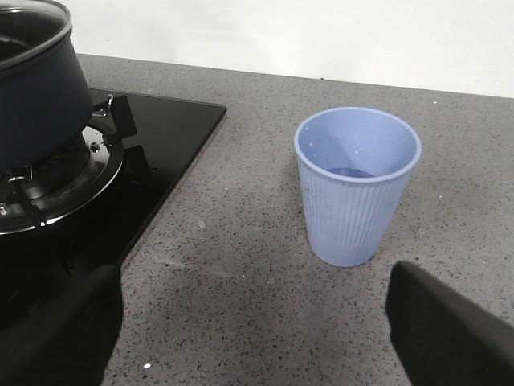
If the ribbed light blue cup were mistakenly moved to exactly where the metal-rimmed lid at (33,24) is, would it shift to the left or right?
left

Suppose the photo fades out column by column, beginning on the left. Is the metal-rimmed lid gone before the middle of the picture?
yes

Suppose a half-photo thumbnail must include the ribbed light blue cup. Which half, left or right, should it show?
right

